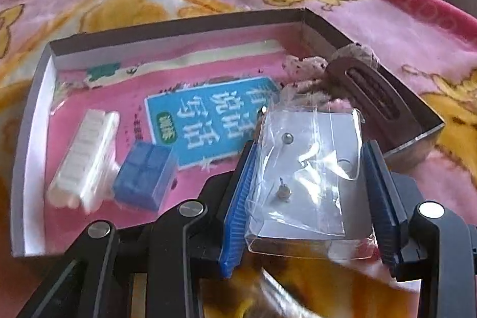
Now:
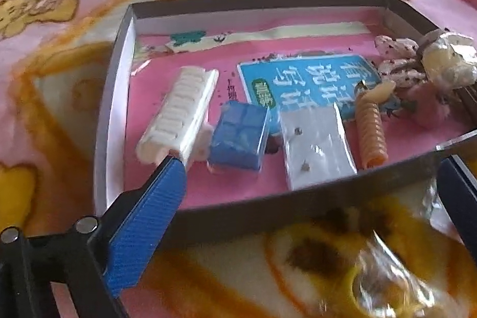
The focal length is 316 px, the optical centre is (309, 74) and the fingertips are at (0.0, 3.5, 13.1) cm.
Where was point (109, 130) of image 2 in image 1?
[26, 174]
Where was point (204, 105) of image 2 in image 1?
[104, 148]
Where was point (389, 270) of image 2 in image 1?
[279, 306]
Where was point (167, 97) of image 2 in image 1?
[72, 142]
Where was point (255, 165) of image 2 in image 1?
[153, 206]
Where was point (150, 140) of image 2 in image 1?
[56, 187]
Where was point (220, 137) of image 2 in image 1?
[123, 177]
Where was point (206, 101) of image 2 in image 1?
[107, 144]
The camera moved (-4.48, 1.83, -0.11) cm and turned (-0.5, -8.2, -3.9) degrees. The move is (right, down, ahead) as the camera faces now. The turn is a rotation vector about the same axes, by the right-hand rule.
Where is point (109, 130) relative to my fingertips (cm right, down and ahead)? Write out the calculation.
Match in image 1: (26, 174)
Lens distortion: too large to triangulate
Depth ≈ 15.7 cm
Right of the camera ≈ -11.8 cm
Down from the camera ≈ 3.3 cm
From the fingertips = (right, down, depth) - fingertips = (-11.8, 3.3, 15.7) - (0.0, 3.5, 13.1) = (-11.8, -0.2, 2.6) cm
If I closed now, would that point be between the fingertips? no
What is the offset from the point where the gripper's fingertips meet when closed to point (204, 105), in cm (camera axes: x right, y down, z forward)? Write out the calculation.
Match in image 1: (104, 148)
Lens distortion: too large to triangulate
Depth ≈ 17.5 cm
Right of the camera ≈ -6.1 cm
Down from the camera ≈ 1.8 cm
From the fingertips = (right, down, depth) - fingertips = (-6.1, 1.8, 17.5) - (0.0, 3.5, 13.1) = (-6.1, -1.7, 4.4) cm
If I closed now, would that point be between the fingertips? no
